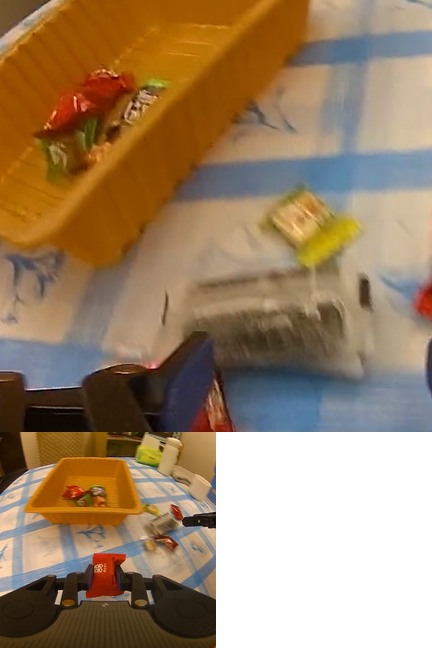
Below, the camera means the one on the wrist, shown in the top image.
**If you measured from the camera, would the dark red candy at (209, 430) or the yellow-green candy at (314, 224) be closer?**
dark red candy

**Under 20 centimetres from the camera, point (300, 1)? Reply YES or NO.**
NO

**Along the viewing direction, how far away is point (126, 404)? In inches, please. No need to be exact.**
3

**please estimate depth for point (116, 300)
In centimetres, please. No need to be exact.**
28

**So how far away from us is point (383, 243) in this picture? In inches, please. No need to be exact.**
9

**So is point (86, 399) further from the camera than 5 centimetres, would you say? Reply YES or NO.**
YES

